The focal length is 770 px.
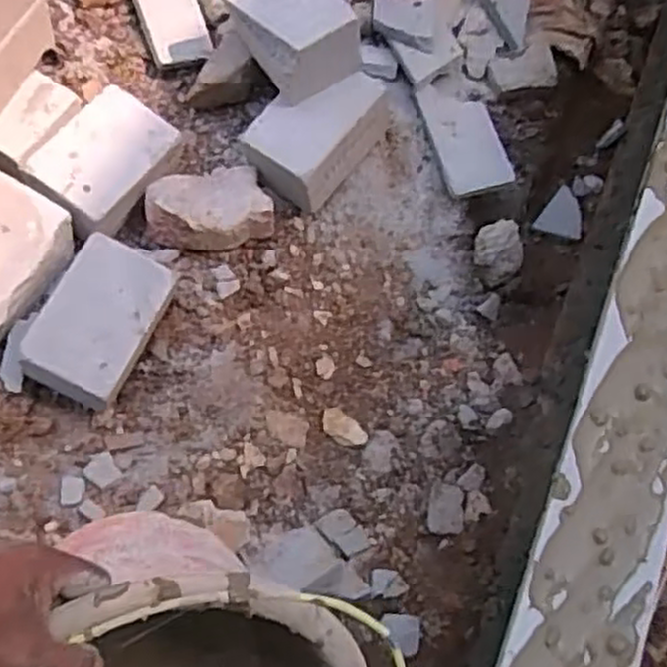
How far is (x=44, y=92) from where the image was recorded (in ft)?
3.997

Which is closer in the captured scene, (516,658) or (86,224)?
(516,658)

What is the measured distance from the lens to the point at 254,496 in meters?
1.083

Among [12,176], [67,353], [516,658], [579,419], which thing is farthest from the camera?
[12,176]

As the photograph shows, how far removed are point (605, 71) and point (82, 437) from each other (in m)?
1.230

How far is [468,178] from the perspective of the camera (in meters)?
1.246

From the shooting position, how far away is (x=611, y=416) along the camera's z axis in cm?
70.2

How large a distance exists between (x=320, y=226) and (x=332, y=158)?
0.116 m

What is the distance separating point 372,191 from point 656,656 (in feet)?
2.647

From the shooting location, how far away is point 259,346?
3.837 feet

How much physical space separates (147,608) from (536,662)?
324mm

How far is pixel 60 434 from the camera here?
3.653ft

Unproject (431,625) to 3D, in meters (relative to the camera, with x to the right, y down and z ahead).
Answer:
(0.133, 0.395, 1.035)

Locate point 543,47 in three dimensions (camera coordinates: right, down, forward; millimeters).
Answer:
(386, -527, 1418)

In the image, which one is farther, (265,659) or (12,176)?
(12,176)

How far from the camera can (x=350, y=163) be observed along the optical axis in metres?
1.272

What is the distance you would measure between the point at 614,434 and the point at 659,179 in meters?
0.314

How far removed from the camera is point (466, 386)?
1206 millimetres

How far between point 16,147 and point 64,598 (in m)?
0.923

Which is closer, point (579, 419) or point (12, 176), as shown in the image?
point (579, 419)

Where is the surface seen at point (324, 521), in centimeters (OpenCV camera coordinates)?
(-1.2, 26.3, 107.6)

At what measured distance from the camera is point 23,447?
1103mm

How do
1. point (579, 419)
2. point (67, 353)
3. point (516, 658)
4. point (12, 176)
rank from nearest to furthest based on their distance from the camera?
point (516, 658), point (579, 419), point (67, 353), point (12, 176)
